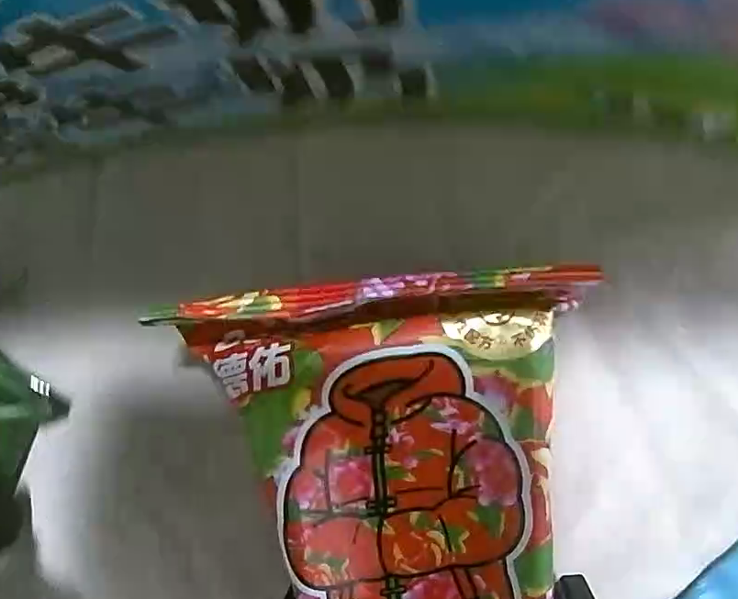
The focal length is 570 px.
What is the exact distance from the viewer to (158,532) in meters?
0.13

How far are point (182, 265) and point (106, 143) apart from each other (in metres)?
0.03

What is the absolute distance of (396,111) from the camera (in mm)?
107

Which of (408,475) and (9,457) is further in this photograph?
(9,457)

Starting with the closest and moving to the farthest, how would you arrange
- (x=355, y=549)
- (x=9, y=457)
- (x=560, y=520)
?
1. (x=355, y=549)
2. (x=560, y=520)
3. (x=9, y=457)

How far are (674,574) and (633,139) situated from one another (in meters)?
0.10

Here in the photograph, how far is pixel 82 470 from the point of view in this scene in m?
0.13

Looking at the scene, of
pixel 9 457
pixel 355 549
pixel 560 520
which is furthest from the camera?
pixel 9 457

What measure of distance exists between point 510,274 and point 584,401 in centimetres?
3.5

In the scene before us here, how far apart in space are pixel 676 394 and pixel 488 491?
0.05m

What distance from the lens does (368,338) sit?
0.09 metres

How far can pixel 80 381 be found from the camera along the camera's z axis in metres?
0.13

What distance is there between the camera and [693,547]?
0.10 meters

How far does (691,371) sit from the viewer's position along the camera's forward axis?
0.10 m

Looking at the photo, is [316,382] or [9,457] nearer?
[316,382]

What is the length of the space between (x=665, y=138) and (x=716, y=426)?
62 millimetres

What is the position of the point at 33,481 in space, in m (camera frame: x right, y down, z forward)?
(-0.096, 0.044, 0.133)

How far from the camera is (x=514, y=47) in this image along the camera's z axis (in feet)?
0.24

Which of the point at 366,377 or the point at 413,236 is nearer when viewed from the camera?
the point at 366,377

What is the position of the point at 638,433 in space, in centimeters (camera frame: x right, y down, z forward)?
(5.5, 2.6, 10.5)

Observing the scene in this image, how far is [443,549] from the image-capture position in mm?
85

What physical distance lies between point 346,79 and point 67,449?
0.11 m

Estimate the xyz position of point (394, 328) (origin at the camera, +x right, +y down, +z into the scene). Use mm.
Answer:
(4, 5, 92)
